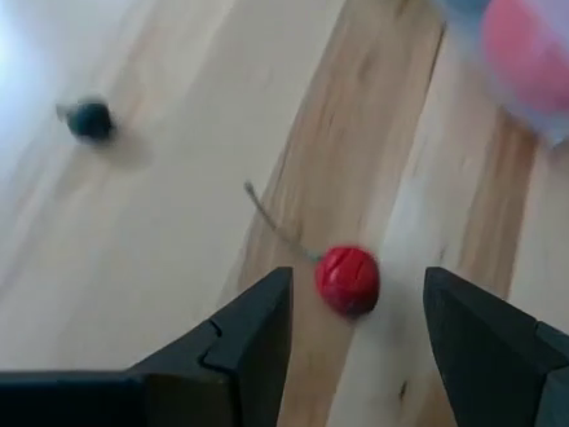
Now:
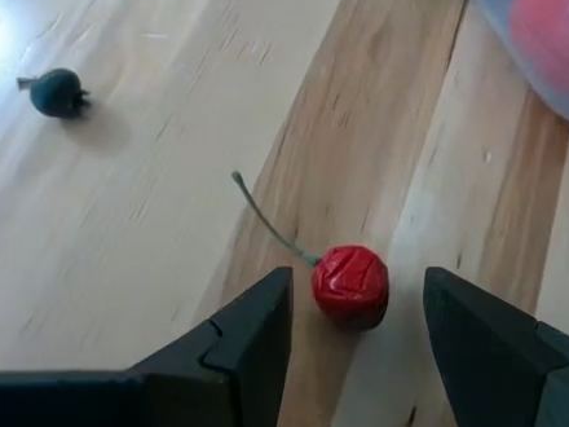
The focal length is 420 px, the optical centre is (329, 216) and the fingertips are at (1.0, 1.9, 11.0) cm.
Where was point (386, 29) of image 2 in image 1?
[373, 55]
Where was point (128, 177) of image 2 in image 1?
[152, 191]
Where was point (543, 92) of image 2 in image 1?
[512, 108]
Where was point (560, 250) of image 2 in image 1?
[529, 243]
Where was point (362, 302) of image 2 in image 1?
[358, 291]
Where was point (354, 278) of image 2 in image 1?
[349, 272]
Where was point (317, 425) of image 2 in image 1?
[322, 398]
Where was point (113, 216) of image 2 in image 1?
[140, 225]
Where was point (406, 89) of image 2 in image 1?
[392, 107]
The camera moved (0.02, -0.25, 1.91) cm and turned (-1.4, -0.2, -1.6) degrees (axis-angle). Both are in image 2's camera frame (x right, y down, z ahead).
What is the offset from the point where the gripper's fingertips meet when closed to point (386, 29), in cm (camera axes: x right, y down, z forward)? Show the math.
Match in image 1: (373, 55)
Lens distortion: small
With the camera's turn undone = (373, 55) rotated by (1.4, 0.2, 1.6) degrees = (380, 44)
Shift in y = 44 - 29 = 15 px
Pixels from centre = 44 - 216 = -172 px
Depth = (focal length · move down - pixels from centre · move ahead) / shift = (420 · (-0.25) - (-172) · 1.91) / 15 = (-105 - (-328.52)) / 15 = 223.52 / 15 = 14.9 cm
Right of the camera = (x - centre x) · depth / focal length = (386 - 329) · 14.9 / 420 = 2.0 cm
Down from the camera = (y - centre y) · depth / focal length = (29 - 216) · 14.9 / 420 = -6.6 cm
Offset = (right, down, depth) - fingertips = (2.0, -6.6, 14.9) - (1.0, 1.9, 11.0) = (1.0, -8.5, 3.9) cm
Would closing now pinch that exact spot? no
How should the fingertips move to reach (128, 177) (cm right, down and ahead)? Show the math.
Match in image 1: (152, 191)
Lens distortion: small
With the camera's turn undone = (152, 191) rotated by (1.4, 0.2, 1.6) degrees = (154, 176)
Shift in x = 154 - 128 = 26 px
Pixels from centre = 154 - 329 = -175 px
Depth = (focal length · move right - pixels from centre · move ahead) / shift = (420 · 0.02 - (-175) · 1.91) / 26 = (8.4 - (-334.25)) / 26 = 342.65 / 26 = 13.2 cm
Right of the camera = (x - centre x) · depth / focal length = (128 - 329) · 13.2 / 420 = -6.3 cm
Down from the camera = (y - centre y) · depth / focal length = (177 - 216) · 13.2 / 420 = -1.2 cm
Offset = (right, down, depth) - fingertips = (-6.3, -1.2, 13.2) - (1.0, 1.9, 11.0) = (-7.3, -3.1, 2.2) cm
Would closing now pinch that exact spot? no
